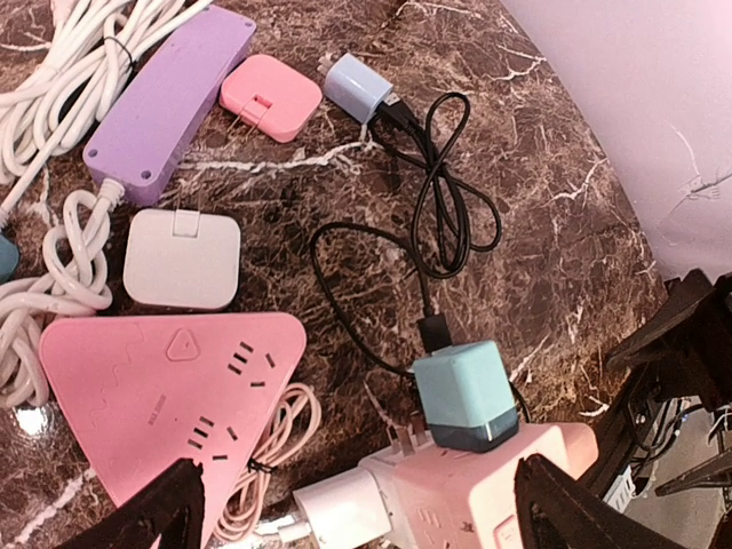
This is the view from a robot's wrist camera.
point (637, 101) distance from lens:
0.444 m.
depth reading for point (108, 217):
0.186 m.
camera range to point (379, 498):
0.190 m.
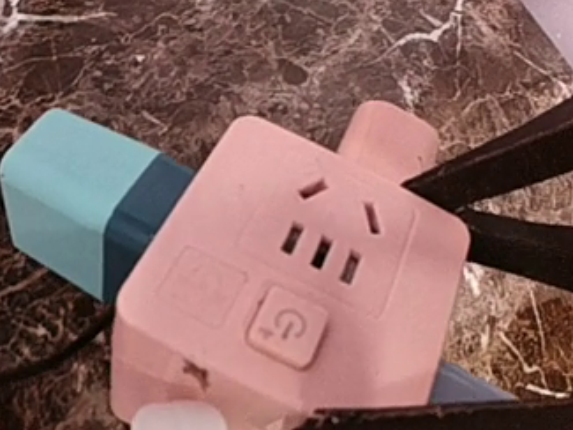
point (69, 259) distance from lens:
0.141 m.
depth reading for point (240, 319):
0.103 m.
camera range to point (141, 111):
0.247 m.
